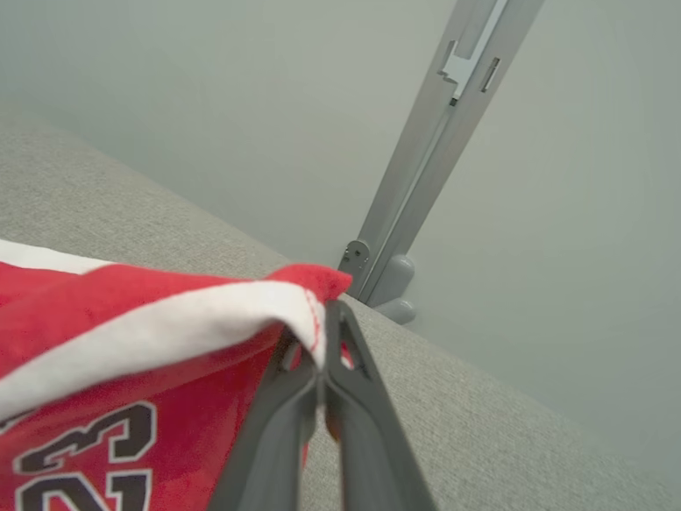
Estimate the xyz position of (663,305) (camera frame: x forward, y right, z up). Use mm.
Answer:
(527, 376, -59)

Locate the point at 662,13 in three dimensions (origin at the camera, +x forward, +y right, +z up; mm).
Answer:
(426, 299, 226)

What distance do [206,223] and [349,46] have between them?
31.0 centimetres

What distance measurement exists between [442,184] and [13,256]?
1.547 feet

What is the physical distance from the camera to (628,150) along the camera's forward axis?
48.0 cm

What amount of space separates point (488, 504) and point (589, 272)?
0.409 meters

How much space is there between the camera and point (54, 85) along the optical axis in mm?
697

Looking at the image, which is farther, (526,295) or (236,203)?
(236,203)

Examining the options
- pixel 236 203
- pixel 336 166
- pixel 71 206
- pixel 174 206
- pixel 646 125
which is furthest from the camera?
pixel 236 203

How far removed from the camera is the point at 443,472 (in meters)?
0.223

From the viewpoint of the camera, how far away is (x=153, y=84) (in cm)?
63.6

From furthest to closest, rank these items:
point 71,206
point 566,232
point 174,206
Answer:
point 566,232 → point 174,206 → point 71,206

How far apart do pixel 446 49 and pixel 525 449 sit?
419 mm

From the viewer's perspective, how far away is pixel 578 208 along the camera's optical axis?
1.706ft

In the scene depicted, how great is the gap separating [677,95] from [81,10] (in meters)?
0.769

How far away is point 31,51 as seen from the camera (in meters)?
0.683

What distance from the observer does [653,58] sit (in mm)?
442

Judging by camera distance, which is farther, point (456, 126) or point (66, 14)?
point (66, 14)

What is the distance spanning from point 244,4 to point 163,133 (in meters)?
0.234

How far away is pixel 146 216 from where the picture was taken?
1.050 ft

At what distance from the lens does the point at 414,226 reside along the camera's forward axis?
1.970ft

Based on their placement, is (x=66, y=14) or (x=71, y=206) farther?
(x=66, y=14)

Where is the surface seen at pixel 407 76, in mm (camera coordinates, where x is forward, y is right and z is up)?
(522, 76, 208)
